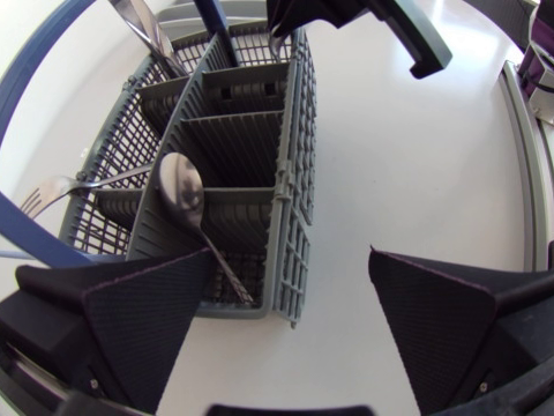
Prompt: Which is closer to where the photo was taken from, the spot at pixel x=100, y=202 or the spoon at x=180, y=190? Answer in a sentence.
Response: Weighing the spot at pixel x=100, y=202 against the spoon at x=180, y=190 for camera distance, the nearer is the spoon at x=180, y=190.

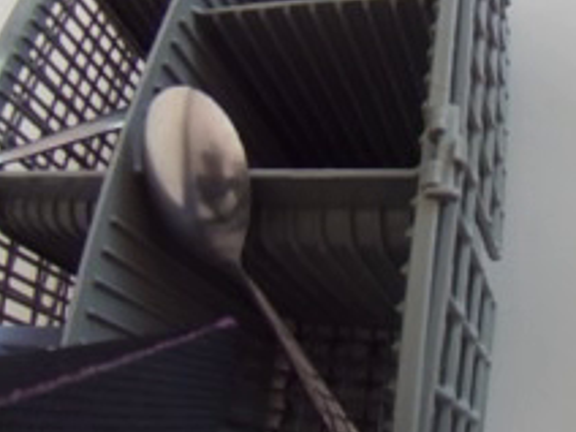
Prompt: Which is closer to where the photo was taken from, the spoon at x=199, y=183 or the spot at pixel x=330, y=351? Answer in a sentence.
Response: Weighing the spoon at x=199, y=183 against the spot at pixel x=330, y=351 for camera distance, the nearer is the spoon at x=199, y=183.

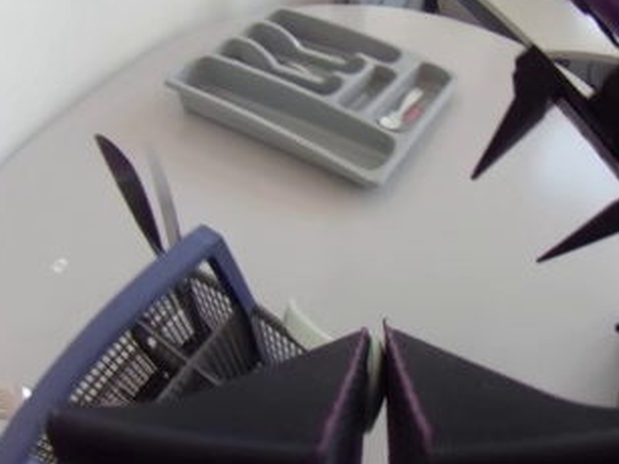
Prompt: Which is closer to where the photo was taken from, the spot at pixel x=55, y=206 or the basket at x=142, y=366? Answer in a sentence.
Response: Weighing the spot at pixel x=55, y=206 against the basket at x=142, y=366 for camera distance, the nearer is the basket at x=142, y=366.

